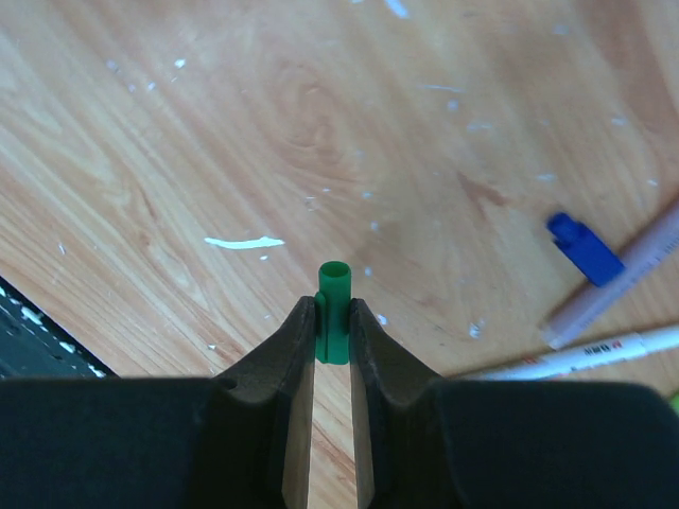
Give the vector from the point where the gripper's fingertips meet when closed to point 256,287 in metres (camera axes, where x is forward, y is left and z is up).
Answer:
(0.039, 0.030, 0.003)

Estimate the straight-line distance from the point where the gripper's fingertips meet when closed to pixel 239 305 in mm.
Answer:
59

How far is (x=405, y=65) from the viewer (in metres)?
0.143

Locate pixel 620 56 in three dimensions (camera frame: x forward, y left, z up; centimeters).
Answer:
(13.7, -9.5, 6.6)

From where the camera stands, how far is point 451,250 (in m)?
0.173

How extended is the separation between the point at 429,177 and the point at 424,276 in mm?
44

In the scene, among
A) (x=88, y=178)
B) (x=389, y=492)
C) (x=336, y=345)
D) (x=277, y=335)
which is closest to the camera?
(x=389, y=492)

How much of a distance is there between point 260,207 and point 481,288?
0.332ft

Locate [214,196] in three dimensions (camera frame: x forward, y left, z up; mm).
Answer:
(170, 50, 23)

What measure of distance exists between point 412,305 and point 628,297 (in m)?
0.093

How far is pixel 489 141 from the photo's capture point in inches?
6.00

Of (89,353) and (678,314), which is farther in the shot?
(89,353)

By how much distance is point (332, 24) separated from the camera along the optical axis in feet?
0.457

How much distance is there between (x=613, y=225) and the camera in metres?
0.163

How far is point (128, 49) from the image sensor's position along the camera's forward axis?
14.7 cm

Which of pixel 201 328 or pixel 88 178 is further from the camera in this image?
pixel 201 328

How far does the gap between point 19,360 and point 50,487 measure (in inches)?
9.70

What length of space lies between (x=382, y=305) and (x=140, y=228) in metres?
0.112

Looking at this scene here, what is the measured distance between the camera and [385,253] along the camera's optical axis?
0.176m

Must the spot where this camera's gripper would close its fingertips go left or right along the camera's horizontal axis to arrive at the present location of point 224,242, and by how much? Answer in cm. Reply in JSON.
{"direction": "left", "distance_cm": 4.2}

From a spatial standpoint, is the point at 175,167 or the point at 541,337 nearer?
the point at 175,167

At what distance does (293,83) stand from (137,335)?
0.145 metres

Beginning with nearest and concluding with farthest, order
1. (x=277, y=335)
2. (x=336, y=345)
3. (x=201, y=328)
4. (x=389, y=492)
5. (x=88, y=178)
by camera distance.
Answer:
(x=389, y=492) → (x=277, y=335) → (x=336, y=345) → (x=88, y=178) → (x=201, y=328)

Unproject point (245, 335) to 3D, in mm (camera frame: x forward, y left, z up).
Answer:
(200, 44, -41)

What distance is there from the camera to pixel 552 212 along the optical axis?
0.533 feet

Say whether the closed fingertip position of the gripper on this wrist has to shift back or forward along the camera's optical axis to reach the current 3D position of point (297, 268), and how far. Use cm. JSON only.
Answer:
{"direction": "forward", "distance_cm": 3.3}

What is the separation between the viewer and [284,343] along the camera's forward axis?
10.0 centimetres
